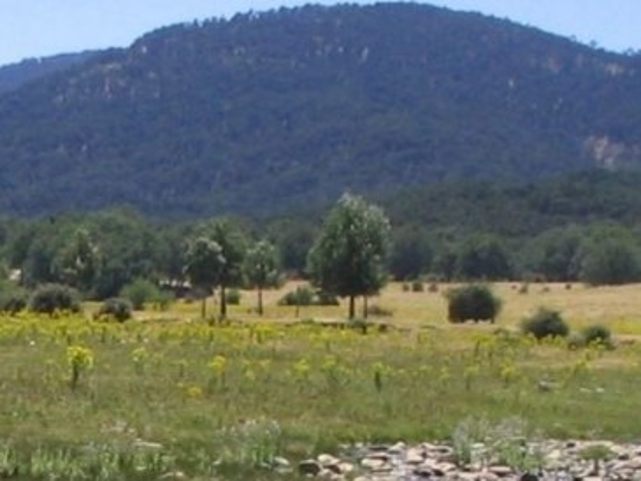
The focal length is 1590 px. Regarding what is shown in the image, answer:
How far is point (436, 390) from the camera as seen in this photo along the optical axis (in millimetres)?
38651

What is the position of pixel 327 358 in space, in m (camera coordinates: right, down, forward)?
(0.20, 3.38, 45.27)

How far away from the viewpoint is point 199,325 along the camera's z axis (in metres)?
63.1

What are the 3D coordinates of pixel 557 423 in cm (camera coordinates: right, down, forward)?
(514, 398, 3444)

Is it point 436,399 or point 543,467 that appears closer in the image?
point 543,467

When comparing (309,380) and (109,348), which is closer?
(309,380)

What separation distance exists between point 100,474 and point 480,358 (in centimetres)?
2727

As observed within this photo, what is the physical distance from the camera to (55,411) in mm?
29397

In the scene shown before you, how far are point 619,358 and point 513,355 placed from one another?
4302mm

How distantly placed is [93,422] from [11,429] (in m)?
1.99

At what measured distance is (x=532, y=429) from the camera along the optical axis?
33.5m

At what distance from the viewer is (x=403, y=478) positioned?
26671 millimetres

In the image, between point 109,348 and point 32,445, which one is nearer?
point 32,445

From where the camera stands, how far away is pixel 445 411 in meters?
34.6

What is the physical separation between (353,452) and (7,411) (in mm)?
6352

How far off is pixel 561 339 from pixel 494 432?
31834mm

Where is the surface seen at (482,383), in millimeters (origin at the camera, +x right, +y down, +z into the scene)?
(4174, 3698, 41026)

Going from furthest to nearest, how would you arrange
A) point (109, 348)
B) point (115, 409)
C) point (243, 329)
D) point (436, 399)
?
point (243, 329) → point (109, 348) → point (436, 399) → point (115, 409)

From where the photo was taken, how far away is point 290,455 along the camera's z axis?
2779 centimetres

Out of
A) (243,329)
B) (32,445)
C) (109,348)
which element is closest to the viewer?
(32,445)

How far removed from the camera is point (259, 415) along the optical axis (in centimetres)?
3131

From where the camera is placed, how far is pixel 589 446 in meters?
31.5

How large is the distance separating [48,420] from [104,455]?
3.65 meters
